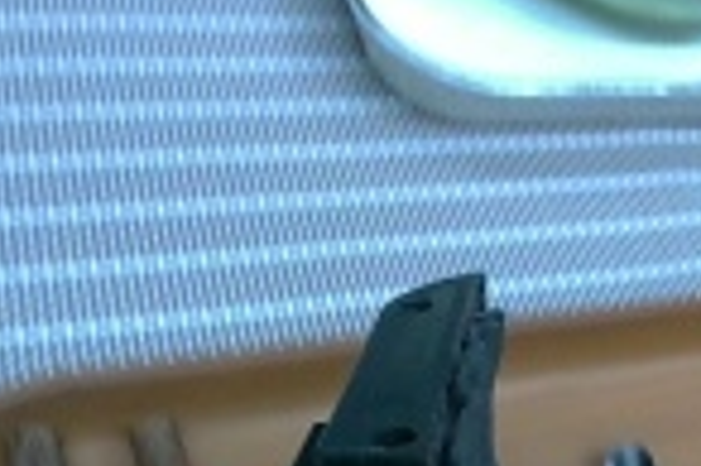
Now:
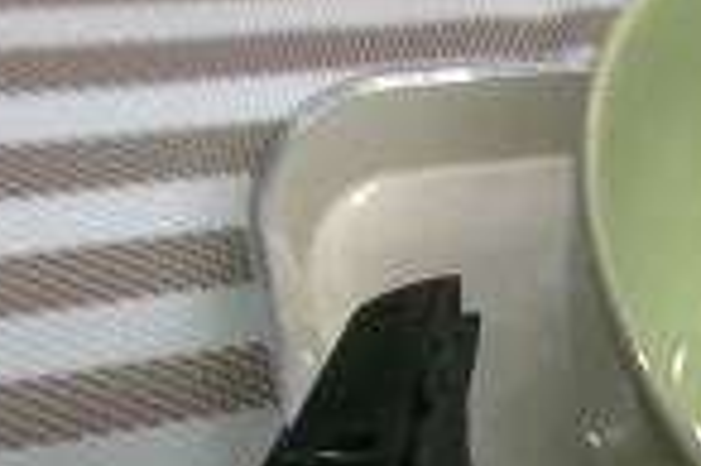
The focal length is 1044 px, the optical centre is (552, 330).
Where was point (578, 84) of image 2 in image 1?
out of view
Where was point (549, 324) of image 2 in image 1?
out of view
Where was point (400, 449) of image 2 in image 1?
on the gripper
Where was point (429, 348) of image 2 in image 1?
on the gripper
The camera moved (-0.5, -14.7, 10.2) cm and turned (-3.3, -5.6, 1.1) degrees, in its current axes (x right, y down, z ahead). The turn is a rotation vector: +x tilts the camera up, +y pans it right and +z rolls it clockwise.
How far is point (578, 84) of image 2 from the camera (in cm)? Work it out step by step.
In image 1: out of view, so can't triangulate
Estimated depth ≈ 19.0 cm
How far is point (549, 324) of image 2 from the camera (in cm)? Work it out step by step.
In image 1: out of view, so can't triangulate
Estimated depth ≈ 17.9 cm
